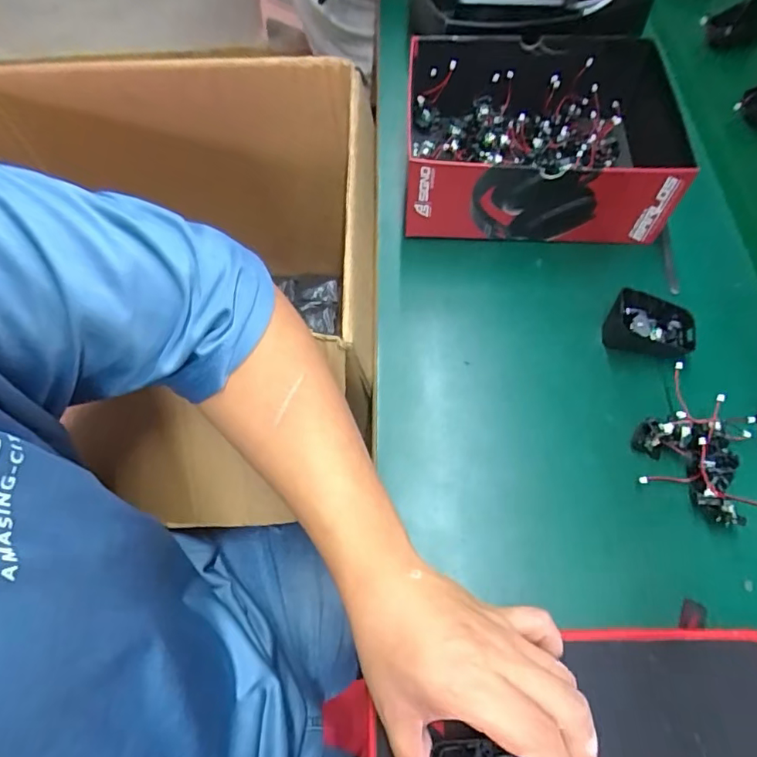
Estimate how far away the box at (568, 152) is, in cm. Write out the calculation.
Endpoints: (406, 165), (697, 167)
True size ≈ 28.2 cm
Apparent size = √((697 - 406)² + (167 - 165)²) = 291 px
Focal length ≈ 530 px
Distance = focal length · true size / apparent size = 530 · 28.2 / 291 = 51.4 cm
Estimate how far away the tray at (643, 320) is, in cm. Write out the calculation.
Endpoints: (602, 324), (696, 341)
True size ≈ 7.9 cm
Apparent size = √((696 - 602)² + (341 - 324)²) = 96 px
Distance = focal length · true size / apparent size = 530 · 7.9 / 96 = 43.6 cm
